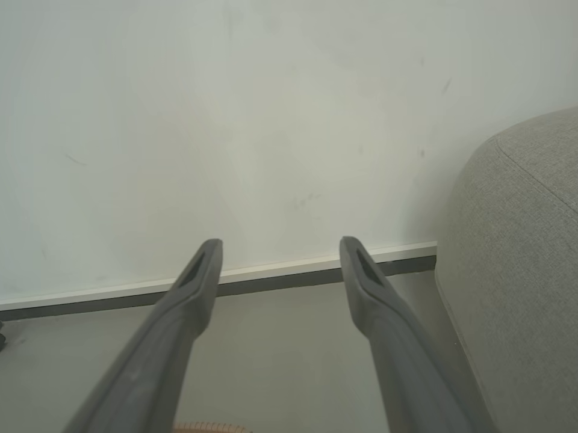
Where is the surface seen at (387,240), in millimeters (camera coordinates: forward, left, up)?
(548, -182, -45)

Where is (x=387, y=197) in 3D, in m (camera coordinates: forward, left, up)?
(0.490, -0.163, 0.031)

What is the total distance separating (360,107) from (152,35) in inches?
10.99

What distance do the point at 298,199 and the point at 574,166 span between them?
13.63 inches

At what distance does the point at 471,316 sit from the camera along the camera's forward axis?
12.04 inches

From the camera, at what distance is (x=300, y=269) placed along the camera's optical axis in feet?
1.931

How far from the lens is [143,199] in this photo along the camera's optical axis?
1.658 feet

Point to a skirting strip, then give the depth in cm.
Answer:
(280, 270), 59.6 cm

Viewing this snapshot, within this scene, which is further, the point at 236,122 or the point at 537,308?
the point at 236,122

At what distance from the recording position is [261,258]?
0.591 metres

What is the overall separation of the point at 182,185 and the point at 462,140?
43.9cm

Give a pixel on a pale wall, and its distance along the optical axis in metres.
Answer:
(208, 120), 0.418 metres

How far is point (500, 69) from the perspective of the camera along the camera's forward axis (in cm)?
36.3

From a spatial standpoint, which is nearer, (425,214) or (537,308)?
(537,308)

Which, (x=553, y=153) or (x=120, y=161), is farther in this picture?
(x=120, y=161)

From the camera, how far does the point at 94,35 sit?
13.94 inches

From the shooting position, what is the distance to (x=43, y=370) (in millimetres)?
593

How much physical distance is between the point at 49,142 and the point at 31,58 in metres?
0.124

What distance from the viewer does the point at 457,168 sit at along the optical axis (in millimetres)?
452
